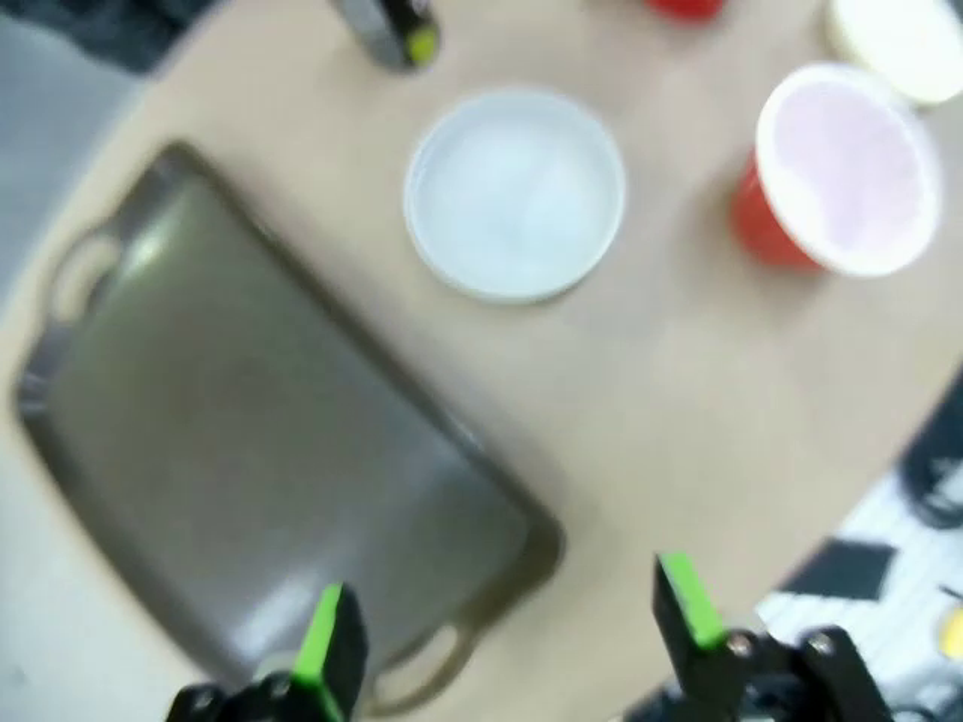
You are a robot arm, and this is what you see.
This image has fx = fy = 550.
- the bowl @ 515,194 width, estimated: 12 centimeters
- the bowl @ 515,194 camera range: 29 centimeters
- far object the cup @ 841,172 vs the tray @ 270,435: the tray
